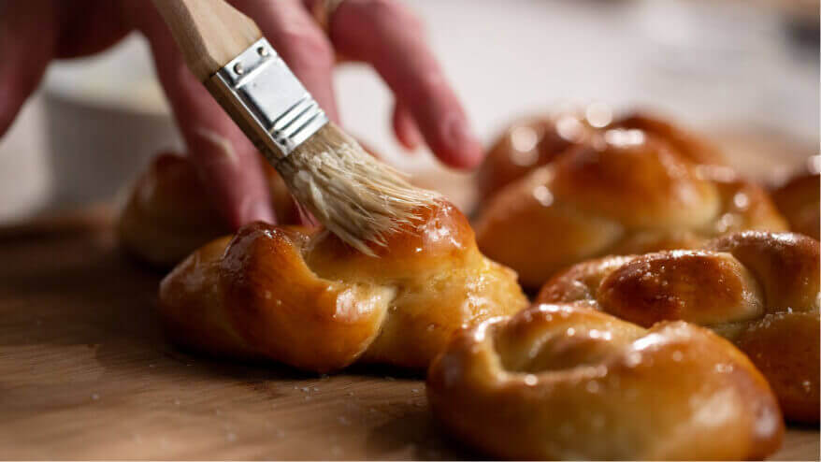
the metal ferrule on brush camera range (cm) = 35.7
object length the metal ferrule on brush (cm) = 2.9
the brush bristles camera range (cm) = 35.6
